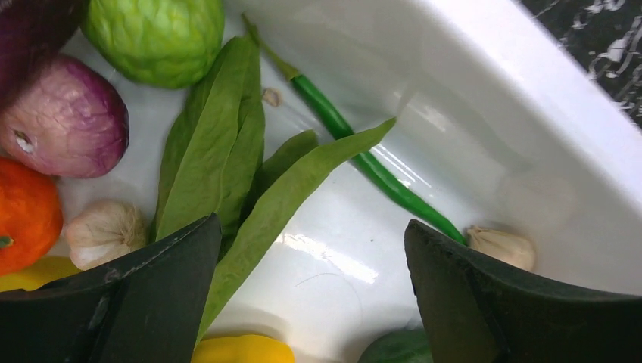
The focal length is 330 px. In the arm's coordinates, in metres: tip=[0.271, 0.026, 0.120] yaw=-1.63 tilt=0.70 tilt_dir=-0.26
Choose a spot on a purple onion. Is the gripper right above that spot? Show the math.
Purple onion: at (64, 121)
Going straight down, the gripper lands at: (298, 199)
Error right in the image ≈ -0.121 m
Error up in the image ≈ 0.048 m
Image right, in the arm's axes = (cos(yaw), sin(yaw)) = (cos(-1.63), sin(-1.63)) = (-0.059, -0.998)
Image up, in the arm's axes = (-sin(yaw), cos(yaw)) = (0.998, -0.059)
Move = error right × image right + error up × image up = -0.121 × (-0.059, -0.998) + 0.048 × (0.998, -0.059) = (0.055, 0.118) m
Target = tip + move = (0.271, 0.026) + (0.055, 0.118) = (0.326, 0.144) m
Length of the move = √(0.055² + 0.118²) = 0.130 m
Lined up (within 0.02 m)? 0.130 ≥ 0.02, so no
